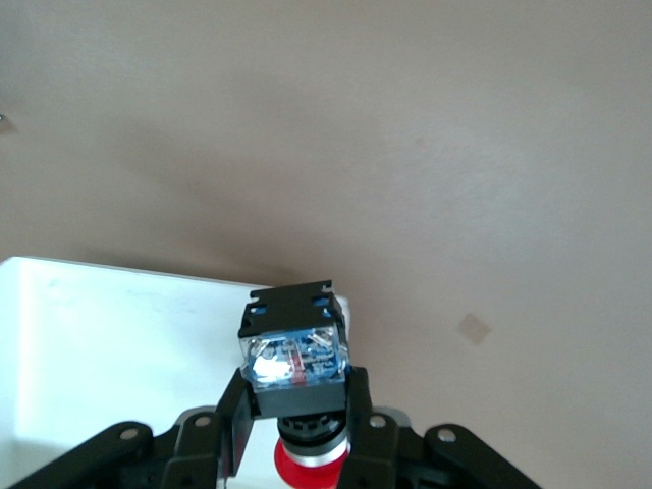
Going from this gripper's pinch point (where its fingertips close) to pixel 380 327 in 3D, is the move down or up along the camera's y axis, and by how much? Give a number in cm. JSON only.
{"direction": "down", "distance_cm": 2.7}

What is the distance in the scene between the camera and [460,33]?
380 millimetres

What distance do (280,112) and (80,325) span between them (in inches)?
10.72

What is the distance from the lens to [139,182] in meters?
0.432

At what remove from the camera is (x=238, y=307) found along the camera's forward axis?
1.037 ft

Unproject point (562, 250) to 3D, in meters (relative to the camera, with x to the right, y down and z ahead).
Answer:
(0.234, 0.004, 0.390)

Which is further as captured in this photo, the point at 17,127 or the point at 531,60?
the point at 17,127

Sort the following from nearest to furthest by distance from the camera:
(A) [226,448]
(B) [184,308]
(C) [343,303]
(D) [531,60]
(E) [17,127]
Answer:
(A) [226,448] → (C) [343,303] → (B) [184,308] → (D) [531,60] → (E) [17,127]

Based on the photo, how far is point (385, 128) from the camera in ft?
1.305

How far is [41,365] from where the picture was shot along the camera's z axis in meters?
0.338

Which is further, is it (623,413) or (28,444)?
(623,413)

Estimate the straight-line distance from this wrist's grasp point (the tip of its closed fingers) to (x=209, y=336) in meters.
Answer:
0.198

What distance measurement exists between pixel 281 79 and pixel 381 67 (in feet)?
0.335

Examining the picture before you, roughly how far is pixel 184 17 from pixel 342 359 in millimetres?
421

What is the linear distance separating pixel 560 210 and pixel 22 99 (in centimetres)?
58.9

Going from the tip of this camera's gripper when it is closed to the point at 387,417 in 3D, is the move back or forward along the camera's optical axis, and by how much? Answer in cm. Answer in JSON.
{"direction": "back", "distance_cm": 4.5}

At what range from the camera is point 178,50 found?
1.358 feet

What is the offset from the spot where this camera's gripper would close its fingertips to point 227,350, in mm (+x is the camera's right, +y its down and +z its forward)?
(-77, 32, 180)

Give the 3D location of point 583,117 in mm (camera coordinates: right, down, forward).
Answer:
(245, -124, 375)

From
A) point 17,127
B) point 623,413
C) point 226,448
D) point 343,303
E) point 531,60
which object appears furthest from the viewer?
point 17,127

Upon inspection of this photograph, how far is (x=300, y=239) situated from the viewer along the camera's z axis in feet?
1.375

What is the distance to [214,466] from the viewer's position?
92 millimetres

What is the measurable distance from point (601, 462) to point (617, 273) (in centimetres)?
19.9

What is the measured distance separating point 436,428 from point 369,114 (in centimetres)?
34.1

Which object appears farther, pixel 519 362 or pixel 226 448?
pixel 519 362

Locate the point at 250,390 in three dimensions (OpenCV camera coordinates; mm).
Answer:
(-29, 54, 147)

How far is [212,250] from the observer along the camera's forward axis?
16.95 inches
